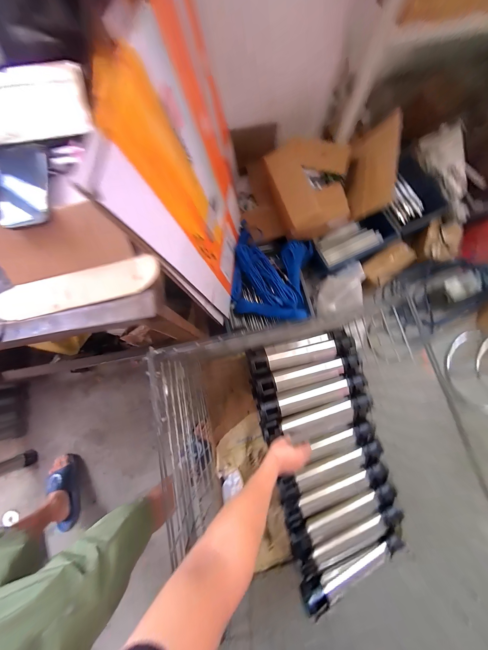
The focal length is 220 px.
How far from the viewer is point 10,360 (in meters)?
1.096

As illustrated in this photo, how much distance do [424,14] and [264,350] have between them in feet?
3.854

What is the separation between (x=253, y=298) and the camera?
1.043 metres

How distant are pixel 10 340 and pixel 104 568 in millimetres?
468

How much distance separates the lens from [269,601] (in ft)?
2.303

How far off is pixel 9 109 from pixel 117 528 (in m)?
0.930

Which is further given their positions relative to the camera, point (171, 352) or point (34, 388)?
point (34, 388)

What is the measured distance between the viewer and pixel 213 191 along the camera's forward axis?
698 millimetres

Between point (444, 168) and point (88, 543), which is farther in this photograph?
point (444, 168)

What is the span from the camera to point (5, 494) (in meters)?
1.165

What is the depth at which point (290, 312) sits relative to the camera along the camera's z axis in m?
1.002

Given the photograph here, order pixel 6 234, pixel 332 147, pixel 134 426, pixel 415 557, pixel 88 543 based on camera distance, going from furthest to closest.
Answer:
pixel 134 426, pixel 332 147, pixel 415 557, pixel 88 543, pixel 6 234

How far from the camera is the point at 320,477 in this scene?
71.6 cm

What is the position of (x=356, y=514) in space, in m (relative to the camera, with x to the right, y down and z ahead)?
(0.354, 0.597, 0.694)

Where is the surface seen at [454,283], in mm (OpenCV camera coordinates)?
(992, -195, 1044)

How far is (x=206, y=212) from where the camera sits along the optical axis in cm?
64.1

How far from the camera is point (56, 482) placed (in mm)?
960

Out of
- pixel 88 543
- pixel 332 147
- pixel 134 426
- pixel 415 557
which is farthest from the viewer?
pixel 134 426

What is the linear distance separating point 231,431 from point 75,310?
70.9 cm

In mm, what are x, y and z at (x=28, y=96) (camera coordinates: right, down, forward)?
(-431, -458, 442)

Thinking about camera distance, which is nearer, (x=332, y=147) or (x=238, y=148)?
(x=332, y=147)

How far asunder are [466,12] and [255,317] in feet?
3.973

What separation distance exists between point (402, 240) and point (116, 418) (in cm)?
165.3
